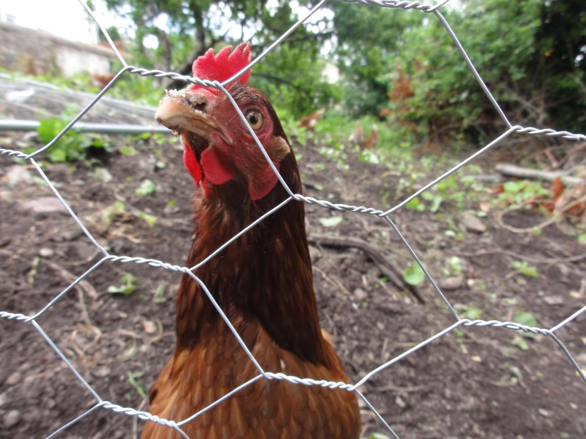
> Tell me the distance between the camera and the green leafy plant at pixel (69, 140).
Around 866 mm.
> How far away from the viewer does the small stone at pixel (44, 205) sit?
Looks like 737 mm.
> Relative to the camera, is the surface at (399, 286) nearer than the surface at (265, 192)?
No.
> Depth of the surface at (64, 135) from the viewer?
Approximately 875 mm.
> How far into the scene is the surface at (150, 291), counting from the camera?
Roughly 671 mm from the viewpoint.
> Please compute the straight-line distance between the green leafy plant at pixel (69, 140) and the small stone at pixel (44, 205).
Close to 198 mm.
